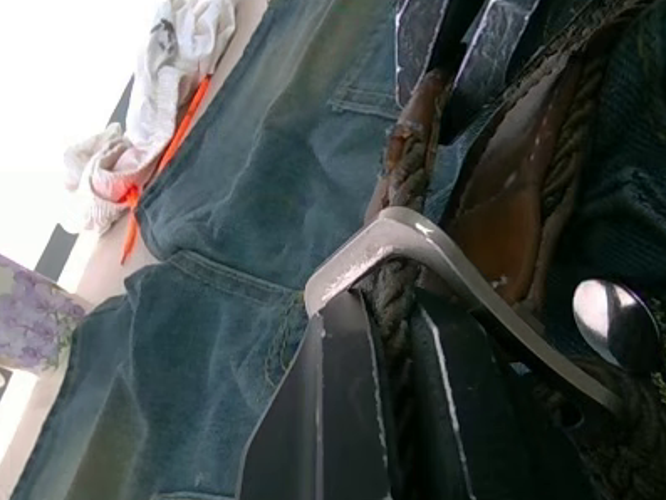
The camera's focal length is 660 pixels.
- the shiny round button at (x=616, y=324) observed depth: 4 inches
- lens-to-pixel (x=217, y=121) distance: 18 inches
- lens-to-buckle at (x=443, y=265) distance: 3 inches
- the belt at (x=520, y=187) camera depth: 4 inches
